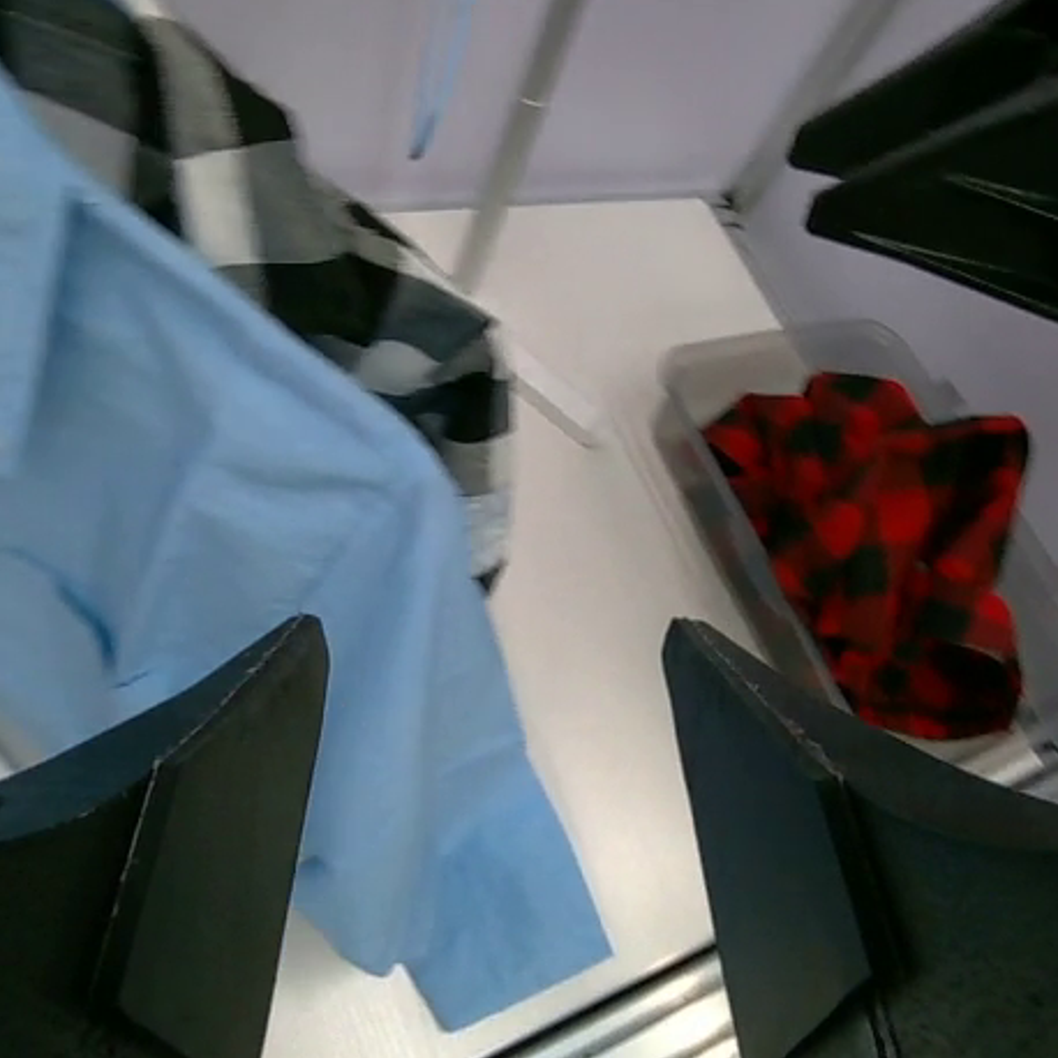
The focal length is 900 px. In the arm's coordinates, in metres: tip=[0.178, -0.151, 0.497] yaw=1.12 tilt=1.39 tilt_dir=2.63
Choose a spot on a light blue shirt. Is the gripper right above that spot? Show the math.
Light blue shirt: at (49, 440)
Going straight down, the gripper lands at: (252, 934)
Gap right in the picture ≈ -0.120 m
Gap up in the picture ≈ 0.135 m
Picture right, in the arm's axes = (cos(yaw), sin(yaw)) = (cos(1.12), sin(1.12)) = (0.436, 0.900)
Picture up, in the arm's axes = (-sin(yaw), cos(yaw)) = (-0.900, 0.436)
Move = gap right · picture right + gap up · picture up = -0.120 · (0.436, 0.900) + 0.135 · (-0.900, 0.436) = (-0.174, -0.049) m
Goal = tip + move = (0.178, -0.151) + (-0.174, -0.049) = (0.004, -0.200) m
Distance to move = √((-0.174)² + (-0.049)²) = 0.181 m
Lined up (within 0.02 m)? 0.181 ≥ 0.02, so no
